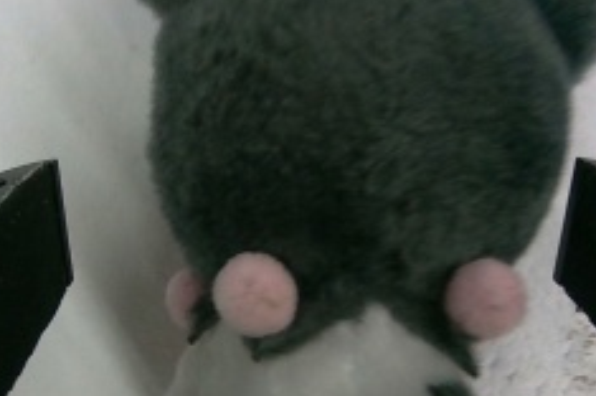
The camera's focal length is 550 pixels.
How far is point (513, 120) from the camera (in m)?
0.070
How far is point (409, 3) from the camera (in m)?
0.069
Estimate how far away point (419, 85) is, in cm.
6.7
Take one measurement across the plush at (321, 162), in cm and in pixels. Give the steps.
Real size ≈ 5.6 cm
Edges: (153, 162), (561, 162)
Size in the image = 561 − 153 = 408 px
